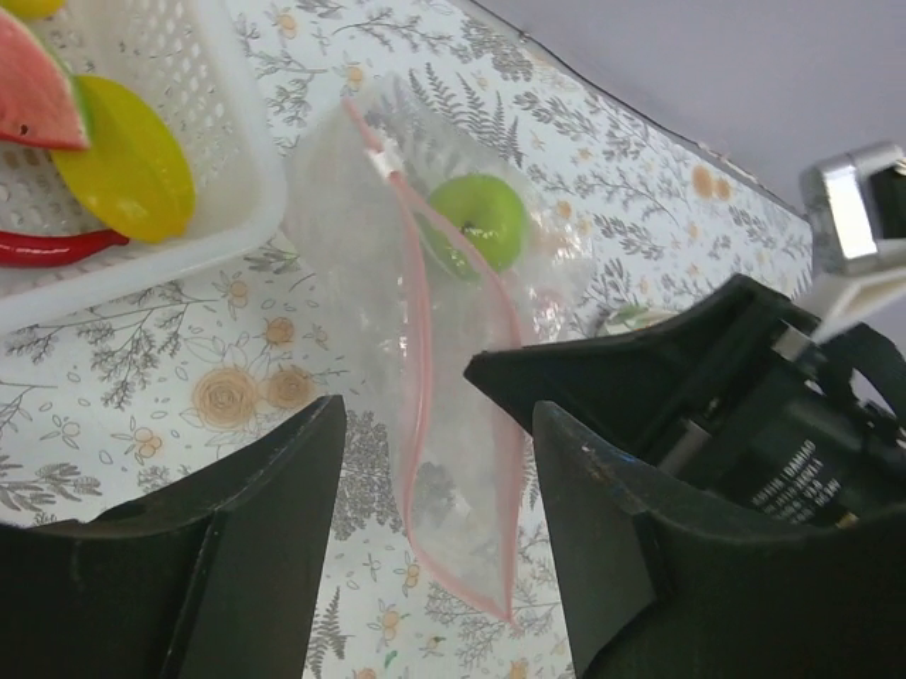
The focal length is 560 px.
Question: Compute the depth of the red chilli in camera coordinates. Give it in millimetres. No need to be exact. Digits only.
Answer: 287

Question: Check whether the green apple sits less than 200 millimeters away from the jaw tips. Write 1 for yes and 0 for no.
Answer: 0

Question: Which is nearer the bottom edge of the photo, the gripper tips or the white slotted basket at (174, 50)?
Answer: the gripper tips

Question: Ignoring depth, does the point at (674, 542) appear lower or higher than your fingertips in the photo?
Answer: lower

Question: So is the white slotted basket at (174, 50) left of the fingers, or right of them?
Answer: left

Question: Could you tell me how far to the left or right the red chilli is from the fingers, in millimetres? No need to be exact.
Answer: 219 to the left

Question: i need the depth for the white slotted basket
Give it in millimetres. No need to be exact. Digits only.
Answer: 284

